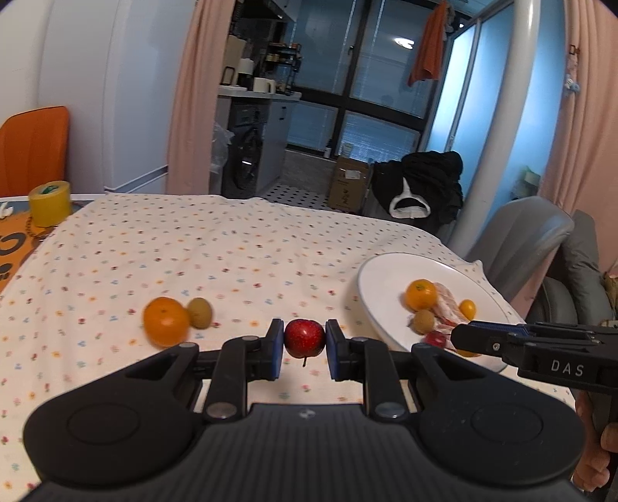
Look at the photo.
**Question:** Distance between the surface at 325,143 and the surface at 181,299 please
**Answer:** around 2.71 m

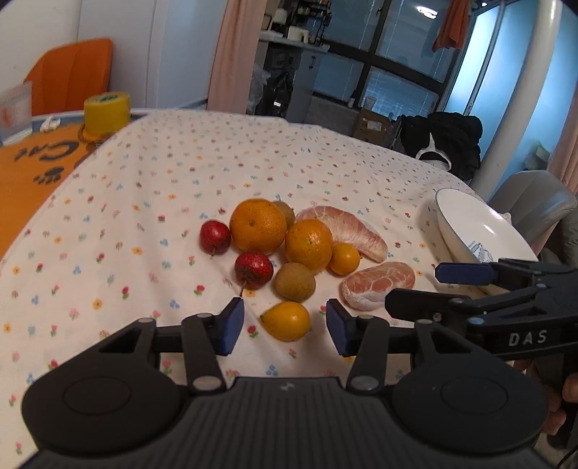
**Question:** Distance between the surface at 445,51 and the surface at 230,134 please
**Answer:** around 2.72 m

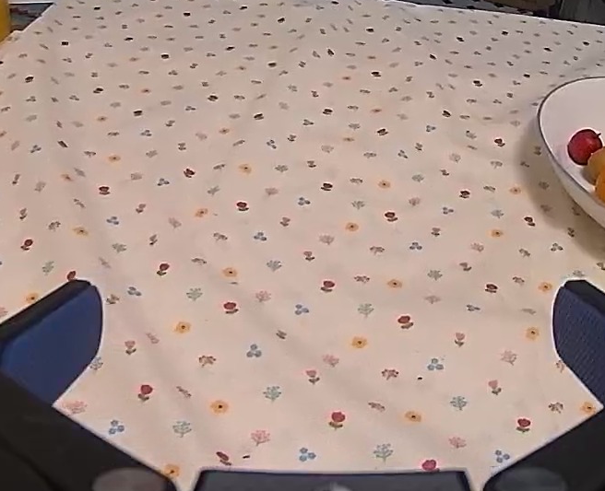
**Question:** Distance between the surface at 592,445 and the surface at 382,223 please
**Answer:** around 0.34 m

